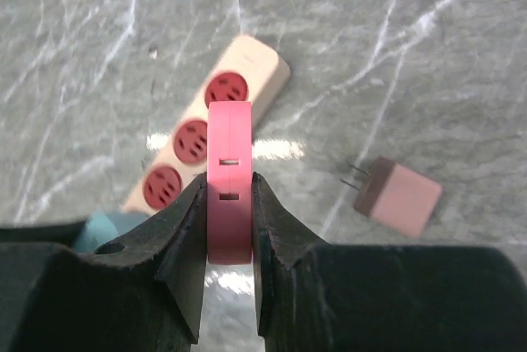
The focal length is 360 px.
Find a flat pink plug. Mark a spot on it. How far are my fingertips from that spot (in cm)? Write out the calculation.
Where the fingertips would meet: pixel (230, 184), depth ≈ 14.9 cm
Flat pink plug: pixel (230, 183), depth ≈ 13.0 cm
Forward = object depth − fingertip depth = 13.0 − 14.9 = -1.9 cm
Right of the fingertips ≈ 0.1 cm
Down from the fingertips ≈ -0.3 cm
Distance = √(forward² + right² + down²) = √((-1.9)² + 0.1² + (-0.3)²) = 1.9 cm
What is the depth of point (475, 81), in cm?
24.9
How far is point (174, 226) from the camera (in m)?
0.092
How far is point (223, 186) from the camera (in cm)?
13.0
